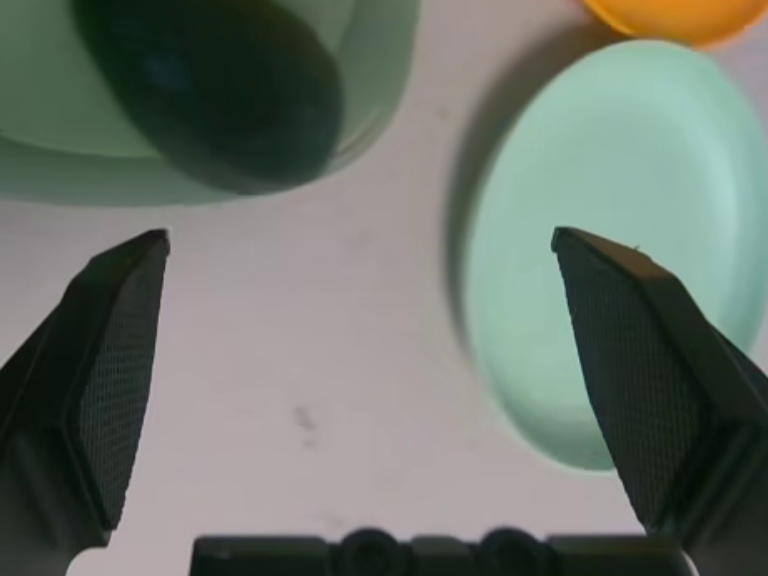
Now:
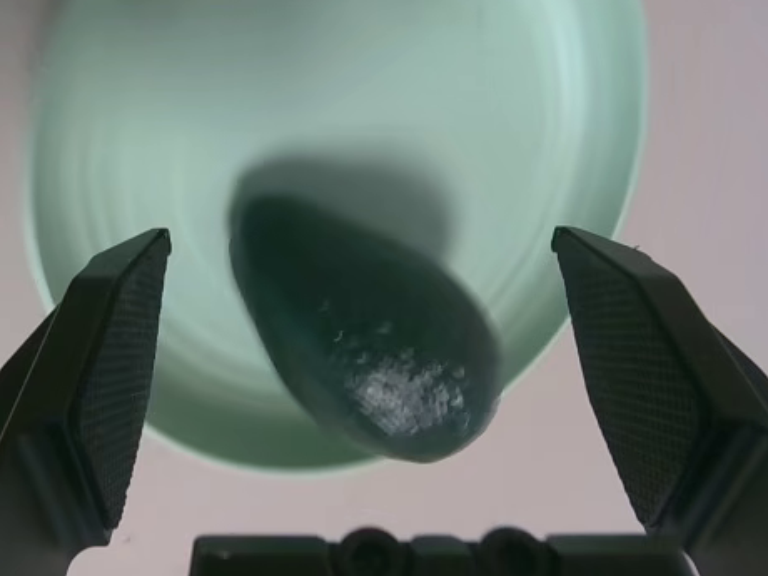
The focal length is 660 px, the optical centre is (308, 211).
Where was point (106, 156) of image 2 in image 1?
[475, 252]
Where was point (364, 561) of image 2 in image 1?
on the gripper
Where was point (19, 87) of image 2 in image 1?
[437, 203]
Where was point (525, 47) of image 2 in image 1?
[711, 208]
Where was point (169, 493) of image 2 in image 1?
[466, 526]
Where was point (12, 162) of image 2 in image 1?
[422, 251]
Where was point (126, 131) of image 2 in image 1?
[489, 237]
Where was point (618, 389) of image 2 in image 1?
on the gripper
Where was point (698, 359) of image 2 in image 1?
on the gripper
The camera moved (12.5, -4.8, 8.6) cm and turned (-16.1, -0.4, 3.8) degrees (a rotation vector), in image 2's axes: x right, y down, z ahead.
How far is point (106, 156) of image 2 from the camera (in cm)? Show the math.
In image 1: (475, 252)
Lens distortion: small
Corrected for the turn = (475, 252) rotated by (16.1, 0.4, -3.8) degrees = (480, 52)
Disparity in x = 480 − 106 = 374 px
Pixels from centre = 480 − 308 = 172 px
Depth = (focal length × move right − pixels from centre × move ahead) / disparity = (660 × 12.5 − 172 × 8.6) / 374 = (8250 − 1479.2) / 374 = 6770.8 / 374 = 18.1 cm
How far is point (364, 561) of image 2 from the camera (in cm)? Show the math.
In image 1: it moves with the camera, so can't triangulate
Estimated depth ≈ 6.3 cm
